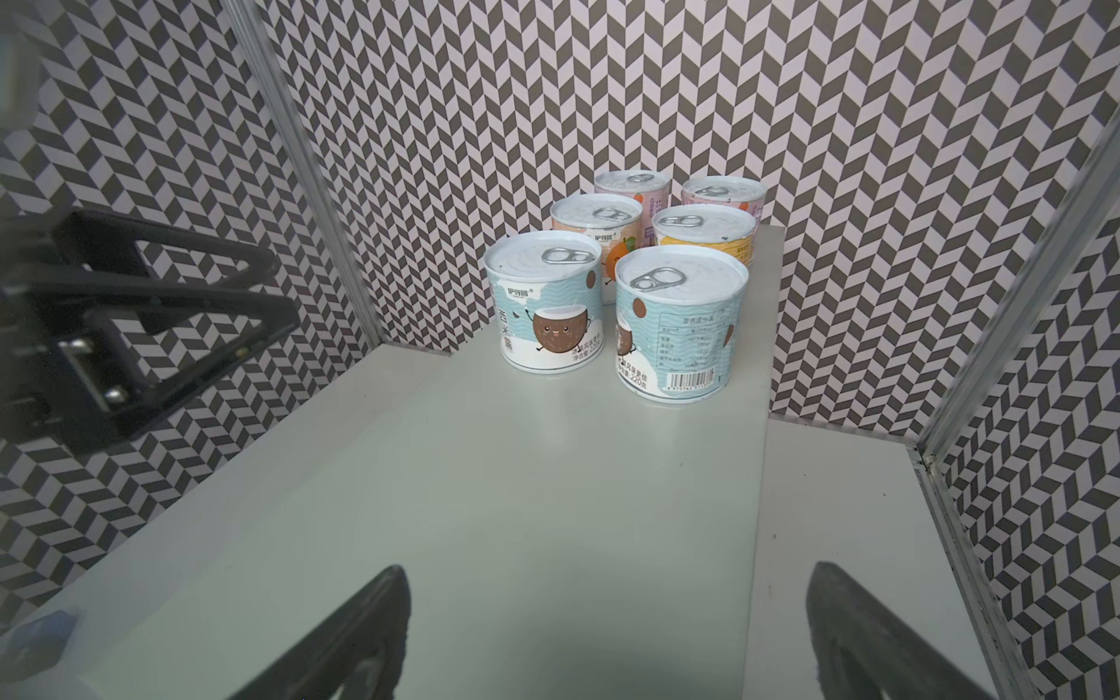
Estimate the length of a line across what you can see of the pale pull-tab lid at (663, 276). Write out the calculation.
Physical size ≈ 3.0 cm
Endpoints: (630, 284), (683, 273)
Size in pixels = √((683 − 630)² + (284 − 273)²) = 54 px
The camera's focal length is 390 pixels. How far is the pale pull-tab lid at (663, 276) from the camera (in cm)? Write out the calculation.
Distance = focal length × physical size / size in pixels = 390 × 3.0 / 54 = 21.7 cm
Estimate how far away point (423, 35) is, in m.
0.576
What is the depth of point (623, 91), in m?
0.540
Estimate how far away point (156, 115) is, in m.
0.567
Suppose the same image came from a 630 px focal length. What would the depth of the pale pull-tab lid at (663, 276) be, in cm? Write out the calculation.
Distance = focal length × physical size / size in pixels = 630 × 3.0 / 54 = 35.0 cm
